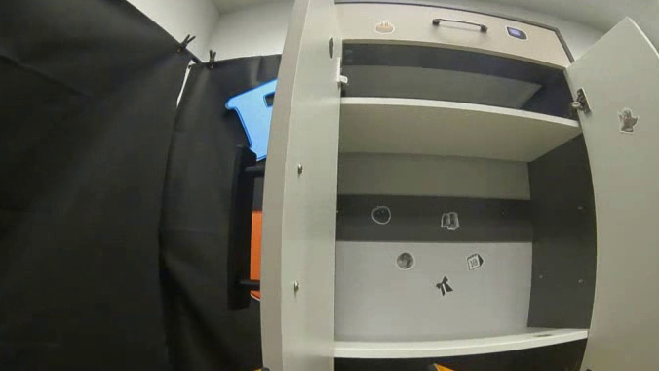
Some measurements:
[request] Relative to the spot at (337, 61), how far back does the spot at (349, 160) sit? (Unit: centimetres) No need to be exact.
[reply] about 27 centimeters
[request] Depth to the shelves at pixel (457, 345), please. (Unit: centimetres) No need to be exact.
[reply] about 40 centimeters
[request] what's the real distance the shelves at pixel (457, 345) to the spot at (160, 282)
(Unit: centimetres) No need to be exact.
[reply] about 78 centimeters
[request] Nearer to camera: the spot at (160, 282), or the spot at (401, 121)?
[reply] the spot at (401, 121)
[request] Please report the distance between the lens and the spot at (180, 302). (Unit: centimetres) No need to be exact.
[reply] about 77 centimeters
